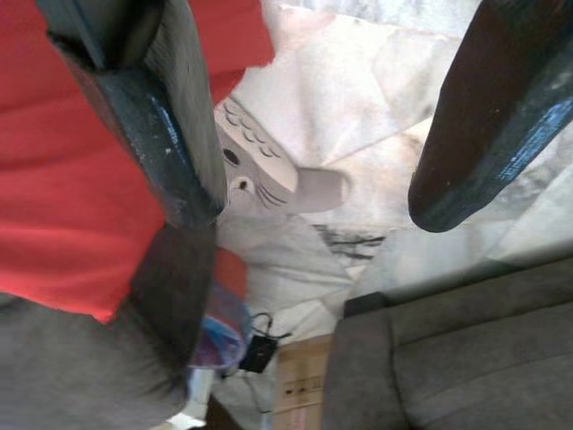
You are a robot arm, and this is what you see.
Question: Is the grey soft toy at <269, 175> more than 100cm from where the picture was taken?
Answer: No.

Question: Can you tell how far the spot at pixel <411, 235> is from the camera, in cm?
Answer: 96.7cm.

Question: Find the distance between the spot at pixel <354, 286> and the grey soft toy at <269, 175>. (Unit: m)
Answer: 0.513m.

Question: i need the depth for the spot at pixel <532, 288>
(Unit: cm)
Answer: 86.4cm.

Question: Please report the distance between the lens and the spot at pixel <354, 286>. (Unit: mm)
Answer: 1115mm.

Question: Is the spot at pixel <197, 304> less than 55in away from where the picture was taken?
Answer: Yes.

